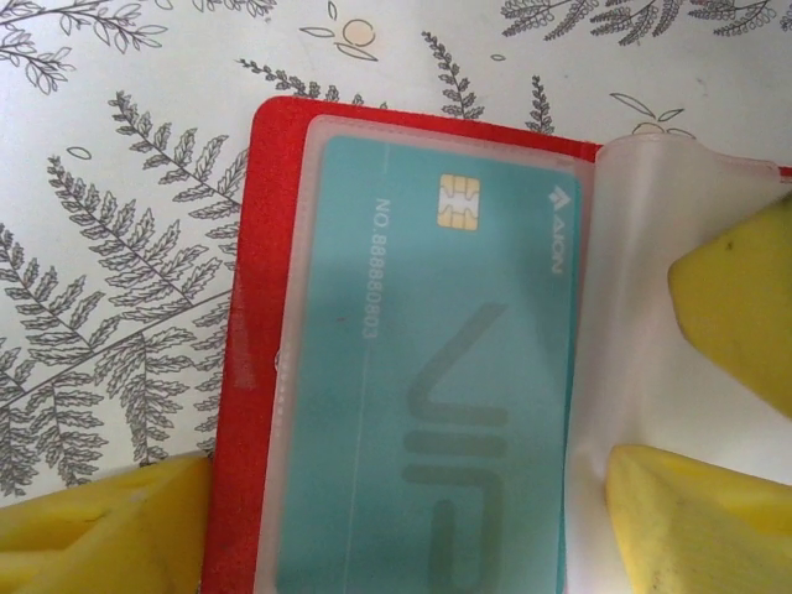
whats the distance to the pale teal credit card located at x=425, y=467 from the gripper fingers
The pale teal credit card located at x=425, y=467 is 5mm away.
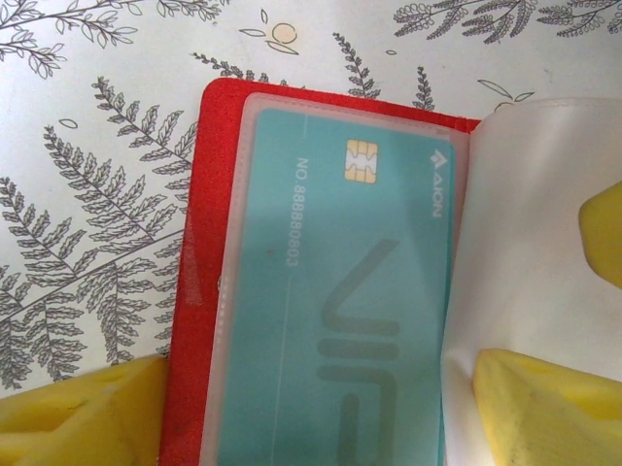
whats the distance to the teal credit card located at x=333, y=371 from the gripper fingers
The teal credit card located at x=333, y=371 is 7mm away.
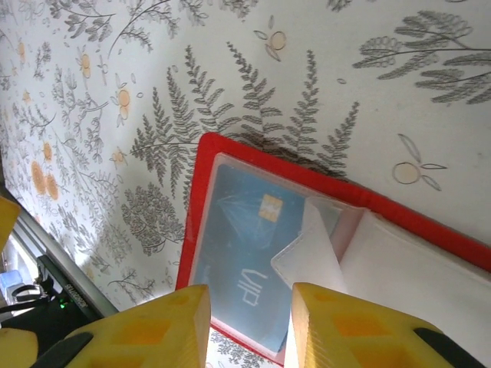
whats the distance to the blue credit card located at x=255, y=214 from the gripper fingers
The blue credit card located at x=255, y=214 is 44mm away.
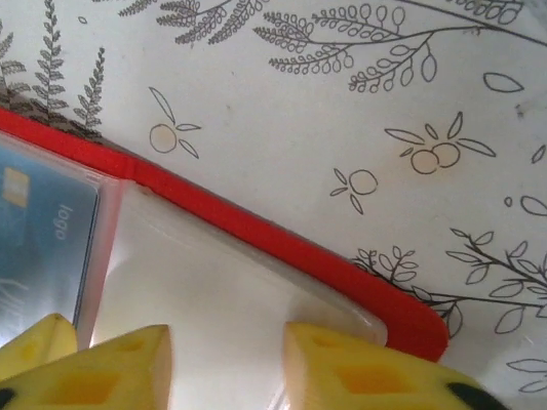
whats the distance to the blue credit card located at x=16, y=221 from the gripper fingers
The blue credit card located at x=16, y=221 is 76mm away.
